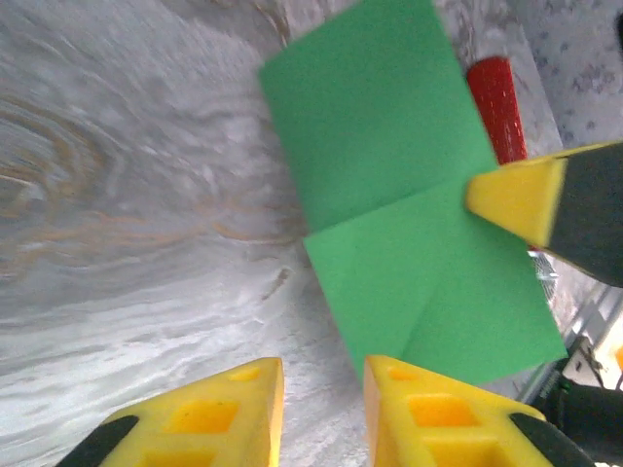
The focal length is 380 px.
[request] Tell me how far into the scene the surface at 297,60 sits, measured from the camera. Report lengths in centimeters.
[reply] I'd estimate 21.5 cm.
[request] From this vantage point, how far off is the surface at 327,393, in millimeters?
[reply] About 228 mm.
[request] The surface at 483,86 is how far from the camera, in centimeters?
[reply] Estimated at 35.0 cm.
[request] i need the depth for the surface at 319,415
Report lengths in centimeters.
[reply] Its depth is about 22.3 cm.
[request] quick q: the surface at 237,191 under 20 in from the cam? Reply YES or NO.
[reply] YES.
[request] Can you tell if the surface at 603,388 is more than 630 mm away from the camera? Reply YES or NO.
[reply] NO.
